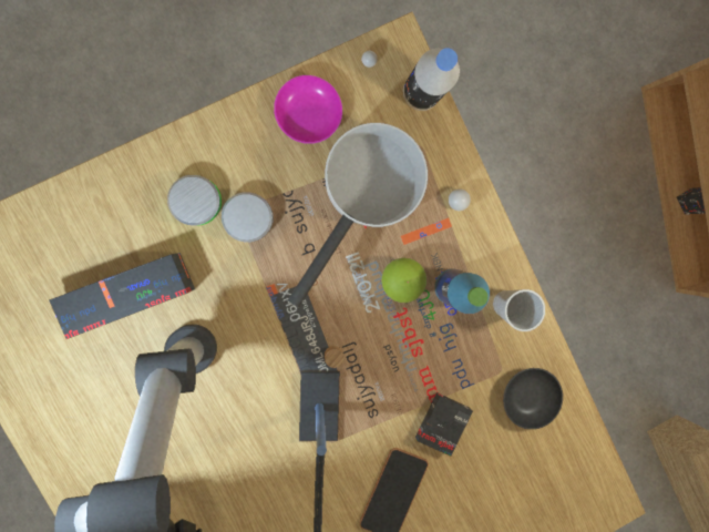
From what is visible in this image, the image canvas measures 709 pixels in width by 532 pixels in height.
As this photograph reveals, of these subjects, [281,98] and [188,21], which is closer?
[281,98]

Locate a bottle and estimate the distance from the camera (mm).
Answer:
(431, 79), 929 mm

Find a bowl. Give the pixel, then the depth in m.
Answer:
(308, 109), 1.082 m

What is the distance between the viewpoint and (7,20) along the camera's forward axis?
192.8 centimetres

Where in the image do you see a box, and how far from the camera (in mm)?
[122, 295], 1012 mm

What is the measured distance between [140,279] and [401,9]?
4.631 ft

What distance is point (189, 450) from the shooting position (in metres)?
1.104

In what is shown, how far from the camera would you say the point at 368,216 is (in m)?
1.099

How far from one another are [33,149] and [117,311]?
3.930ft

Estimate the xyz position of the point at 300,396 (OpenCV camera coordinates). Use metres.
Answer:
(-0.094, 0.232, 1.098)

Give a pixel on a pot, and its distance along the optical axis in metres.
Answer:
(368, 186), 1.096 metres

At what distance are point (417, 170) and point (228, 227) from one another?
13.40 inches

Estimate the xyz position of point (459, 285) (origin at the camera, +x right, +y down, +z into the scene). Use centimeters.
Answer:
(17.1, 3.1, 98.1)

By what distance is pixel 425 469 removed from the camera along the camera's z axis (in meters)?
1.128

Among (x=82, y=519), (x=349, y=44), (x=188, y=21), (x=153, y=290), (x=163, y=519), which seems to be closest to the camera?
(x=163, y=519)

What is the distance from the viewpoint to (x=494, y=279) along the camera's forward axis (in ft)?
3.695

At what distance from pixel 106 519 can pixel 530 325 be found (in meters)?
0.702

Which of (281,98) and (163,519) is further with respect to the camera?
(281,98)

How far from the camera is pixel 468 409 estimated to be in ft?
3.631

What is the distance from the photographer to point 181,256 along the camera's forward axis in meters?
1.079

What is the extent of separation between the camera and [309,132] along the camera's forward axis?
1.083 metres
